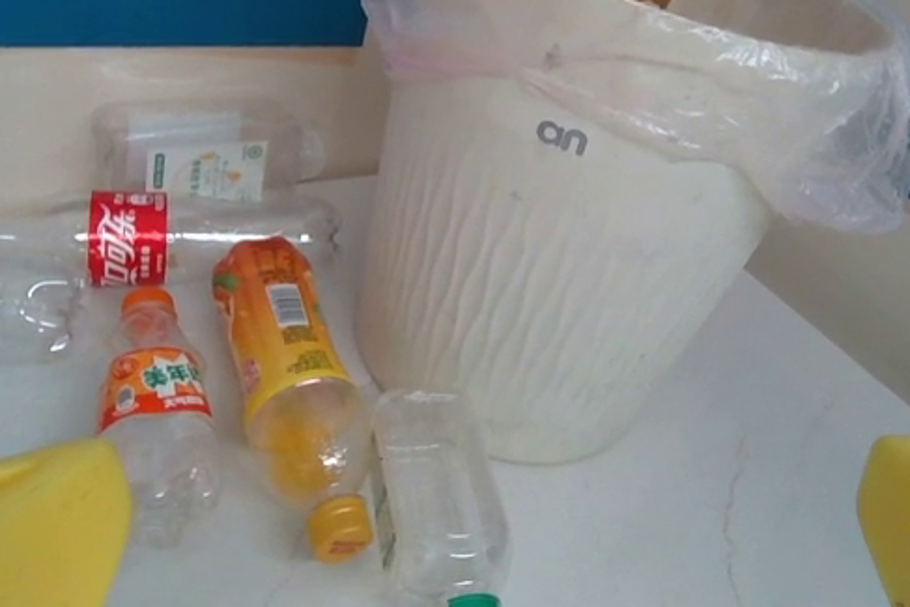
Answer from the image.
Input: Would a finger opening of 26 mm be wide enough for the orange-labelled bottle?
Output: nope
Input: The bin at <589, 157>: which way does the orange-labelled bottle have to move to get there, right or left?
Output: right
Input: Vertically in the image, from the bin at <589, 157> to the orange-labelled bottle: up or down?
Output: down
